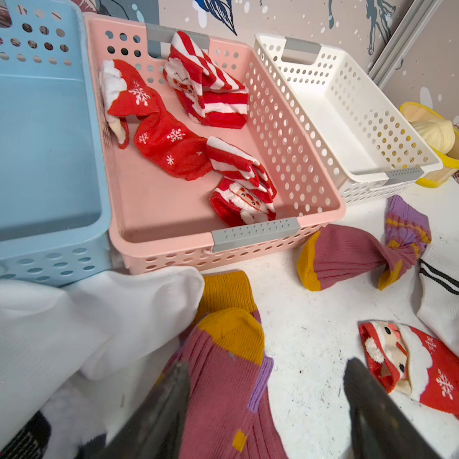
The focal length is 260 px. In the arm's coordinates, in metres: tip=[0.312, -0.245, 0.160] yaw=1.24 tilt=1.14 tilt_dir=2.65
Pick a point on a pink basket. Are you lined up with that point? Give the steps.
Pink basket: pixel (167, 228)
Where the gripper would land if lowered vertically: (206, 400)
Offset right in the image ≈ -0.058 m
Offset up in the image ≈ 0.144 m
Image right, in the arm's axes = (cos(yaw), sin(yaw)) = (cos(1.24), sin(1.24)) = (0.325, 0.946)
Image up, in the arm's axes = (-sin(yaw), cos(yaw)) = (-0.946, 0.325)
Move = offset right · image right + offset up · image up = -0.058 · (0.325, 0.946) + 0.144 · (-0.946, 0.325) = (-0.155, -0.008) m
Goal = tip + move = (0.312, -0.245) + (-0.155, -0.008) = (0.157, -0.253) m
Length of the move = √((-0.155)² + (-0.008)²) = 0.155 m
Lined up (within 0.02 m)? 0.155 ≥ 0.02, so no
